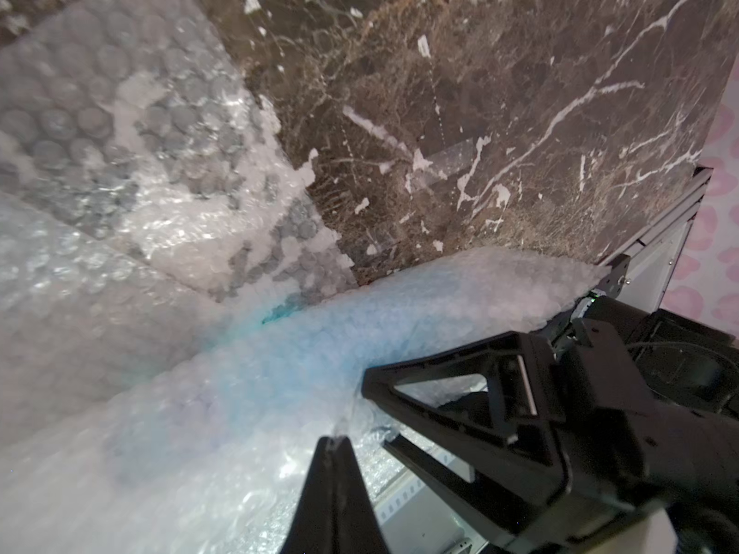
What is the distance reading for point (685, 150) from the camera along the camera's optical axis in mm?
448

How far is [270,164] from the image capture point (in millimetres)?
148

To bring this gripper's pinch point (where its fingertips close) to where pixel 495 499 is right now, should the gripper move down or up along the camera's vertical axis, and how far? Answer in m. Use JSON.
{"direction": "down", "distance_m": 0.046}

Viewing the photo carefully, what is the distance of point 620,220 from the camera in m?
0.422

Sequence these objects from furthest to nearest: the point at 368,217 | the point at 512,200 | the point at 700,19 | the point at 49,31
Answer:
the point at 700,19
the point at 512,200
the point at 368,217
the point at 49,31

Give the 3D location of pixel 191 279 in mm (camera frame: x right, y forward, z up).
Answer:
(-89, 145, -1)

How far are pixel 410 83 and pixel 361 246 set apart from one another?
0.091 metres

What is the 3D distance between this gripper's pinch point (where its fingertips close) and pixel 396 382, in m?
0.065

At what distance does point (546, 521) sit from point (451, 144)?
0.626 ft

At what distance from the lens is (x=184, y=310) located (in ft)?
0.487

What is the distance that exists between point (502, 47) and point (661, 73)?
239 mm

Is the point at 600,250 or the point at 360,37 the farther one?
the point at 600,250

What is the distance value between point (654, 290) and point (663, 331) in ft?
1.056

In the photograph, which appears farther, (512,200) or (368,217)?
(512,200)

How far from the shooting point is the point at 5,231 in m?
0.099

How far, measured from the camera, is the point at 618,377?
131mm

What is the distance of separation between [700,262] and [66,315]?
86.8 centimetres

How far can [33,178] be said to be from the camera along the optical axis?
9.9 cm

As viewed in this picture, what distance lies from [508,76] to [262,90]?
17.1 cm

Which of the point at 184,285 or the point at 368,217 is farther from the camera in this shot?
the point at 368,217

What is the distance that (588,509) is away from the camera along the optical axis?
0.117 metres

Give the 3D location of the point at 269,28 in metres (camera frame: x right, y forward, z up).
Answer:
(-0.043, 0.127, 0.099)

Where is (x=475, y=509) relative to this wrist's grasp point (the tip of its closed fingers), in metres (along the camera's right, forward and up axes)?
(0.058, 0.052, -0.048)

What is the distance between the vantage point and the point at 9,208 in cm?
9.8

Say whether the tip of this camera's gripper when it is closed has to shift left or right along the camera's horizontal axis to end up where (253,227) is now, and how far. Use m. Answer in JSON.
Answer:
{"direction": "left", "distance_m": 0.049}

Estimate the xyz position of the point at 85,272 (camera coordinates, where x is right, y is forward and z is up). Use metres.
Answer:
(-0.121, 0.118, 0.002)

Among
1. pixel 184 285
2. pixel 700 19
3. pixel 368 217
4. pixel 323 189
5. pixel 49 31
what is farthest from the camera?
pixel 700 19
